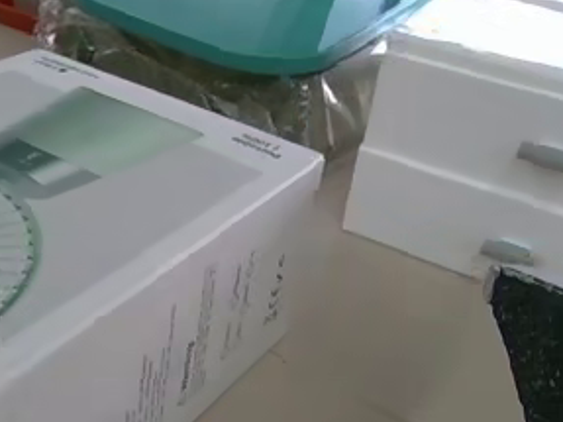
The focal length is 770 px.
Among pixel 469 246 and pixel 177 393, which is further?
pixel 469 246

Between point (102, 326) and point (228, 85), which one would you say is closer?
point (102, 326)

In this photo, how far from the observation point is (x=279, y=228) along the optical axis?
27.5 centimetres

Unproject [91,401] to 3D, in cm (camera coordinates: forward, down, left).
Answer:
(20.4, 5.2, 5.2)

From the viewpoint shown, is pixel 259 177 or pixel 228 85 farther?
pixel 228 85

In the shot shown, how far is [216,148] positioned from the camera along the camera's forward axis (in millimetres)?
273

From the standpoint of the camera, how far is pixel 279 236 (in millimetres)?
278

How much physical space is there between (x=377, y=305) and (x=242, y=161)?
5.08 inches

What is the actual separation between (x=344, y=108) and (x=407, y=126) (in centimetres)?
6.1

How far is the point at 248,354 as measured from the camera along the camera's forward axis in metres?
0.300

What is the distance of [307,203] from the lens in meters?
0.288

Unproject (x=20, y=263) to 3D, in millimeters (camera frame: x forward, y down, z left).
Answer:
(198, 14, 70)

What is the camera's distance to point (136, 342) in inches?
8.42

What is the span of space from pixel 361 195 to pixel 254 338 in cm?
13.1

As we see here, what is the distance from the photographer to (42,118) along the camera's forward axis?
27.5 centimetres

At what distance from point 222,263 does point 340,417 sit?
0.313 feet

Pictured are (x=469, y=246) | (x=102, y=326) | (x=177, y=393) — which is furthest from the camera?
(x=469, y=246)

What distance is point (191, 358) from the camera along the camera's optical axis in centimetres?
25.3

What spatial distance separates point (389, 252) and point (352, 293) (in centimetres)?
4.5

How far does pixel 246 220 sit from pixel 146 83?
7.80 inches

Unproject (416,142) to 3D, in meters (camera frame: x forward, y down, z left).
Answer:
(0.378, -0.032, -0.062)

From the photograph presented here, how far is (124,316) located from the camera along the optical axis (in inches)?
7.94

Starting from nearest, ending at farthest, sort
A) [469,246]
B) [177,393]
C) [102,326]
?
[102,326]
[177,393]
[469,246]
